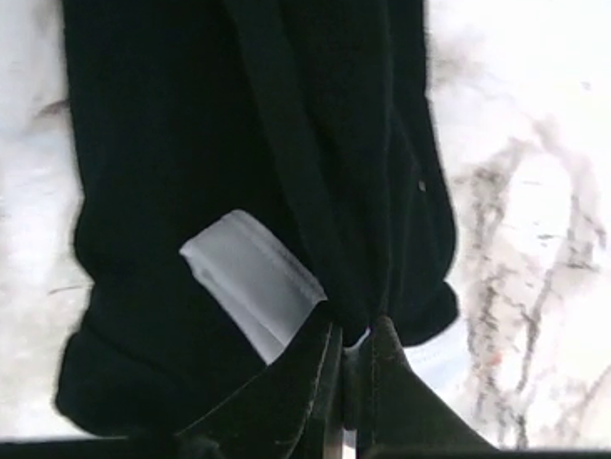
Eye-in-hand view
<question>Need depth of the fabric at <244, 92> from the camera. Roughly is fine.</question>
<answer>It's roughly 18 centimetres from the lens.</answer>
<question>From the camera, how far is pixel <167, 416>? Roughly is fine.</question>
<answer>19 centimetres or so.</answer>
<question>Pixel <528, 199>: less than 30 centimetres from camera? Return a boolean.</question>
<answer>True</answer>
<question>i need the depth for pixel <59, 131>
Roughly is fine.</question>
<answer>About 19 centimetres from the camera.</answer>
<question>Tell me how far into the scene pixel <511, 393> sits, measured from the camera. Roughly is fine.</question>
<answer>23 centimetres from the camera.</answer>
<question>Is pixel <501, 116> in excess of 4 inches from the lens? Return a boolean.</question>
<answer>True</answer>
